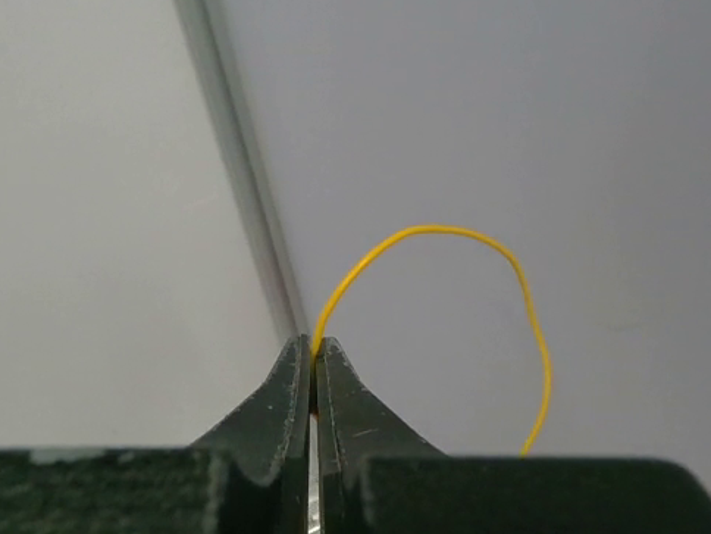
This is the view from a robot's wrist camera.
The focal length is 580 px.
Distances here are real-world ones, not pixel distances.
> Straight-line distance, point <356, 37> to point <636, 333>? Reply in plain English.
~29.2 cm
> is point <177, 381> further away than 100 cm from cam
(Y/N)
N
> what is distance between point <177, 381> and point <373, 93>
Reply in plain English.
Looks like 40.0 cm.
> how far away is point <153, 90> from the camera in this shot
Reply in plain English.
The camera is 51.6 cm from point <153, 90>.
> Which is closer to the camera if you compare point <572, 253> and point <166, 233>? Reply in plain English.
Point <572, 253>, it seems.
